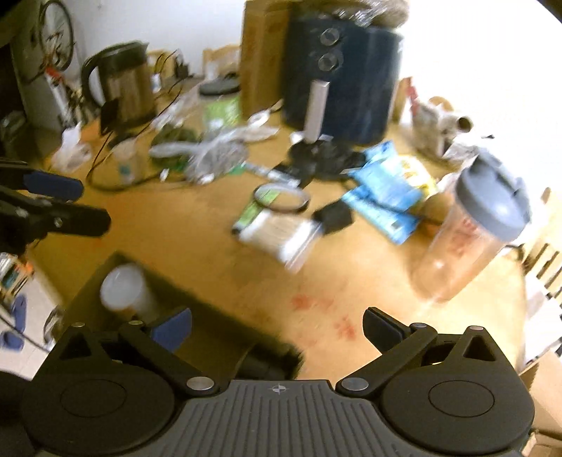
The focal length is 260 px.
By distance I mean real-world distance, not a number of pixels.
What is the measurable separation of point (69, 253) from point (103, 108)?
1.341ft

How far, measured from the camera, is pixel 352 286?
322 mm

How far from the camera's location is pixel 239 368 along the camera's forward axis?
20.0 centimetres

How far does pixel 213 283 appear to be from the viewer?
319 mm

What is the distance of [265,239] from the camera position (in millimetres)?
342

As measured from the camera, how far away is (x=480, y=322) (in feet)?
0.936

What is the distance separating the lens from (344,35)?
0.358m

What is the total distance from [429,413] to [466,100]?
0.795m

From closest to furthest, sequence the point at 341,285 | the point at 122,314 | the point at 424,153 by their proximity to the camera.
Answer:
the point at 122,314 < the point at 341,285 < the point at 424,153

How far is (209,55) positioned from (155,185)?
0.693m

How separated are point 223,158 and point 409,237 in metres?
0.352

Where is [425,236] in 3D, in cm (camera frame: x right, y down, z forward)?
(23.4, -1.7, 38.2)

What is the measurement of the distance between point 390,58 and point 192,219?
18.99 inches

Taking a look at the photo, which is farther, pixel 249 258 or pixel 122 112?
pixel 122 112

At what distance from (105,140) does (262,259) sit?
596 millimetres

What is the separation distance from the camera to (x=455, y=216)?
22.7 cm

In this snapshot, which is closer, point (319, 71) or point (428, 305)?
point (428, 305)

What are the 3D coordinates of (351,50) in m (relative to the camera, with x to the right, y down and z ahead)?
(0.131, -0.365, 0.380)

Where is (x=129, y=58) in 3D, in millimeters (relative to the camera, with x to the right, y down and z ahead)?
(-402, -496, 477)

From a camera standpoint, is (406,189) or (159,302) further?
(406,189)

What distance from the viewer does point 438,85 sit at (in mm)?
535

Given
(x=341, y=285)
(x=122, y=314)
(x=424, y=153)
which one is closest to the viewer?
(x=122, y=314)

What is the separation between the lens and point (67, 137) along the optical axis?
0.466 metres
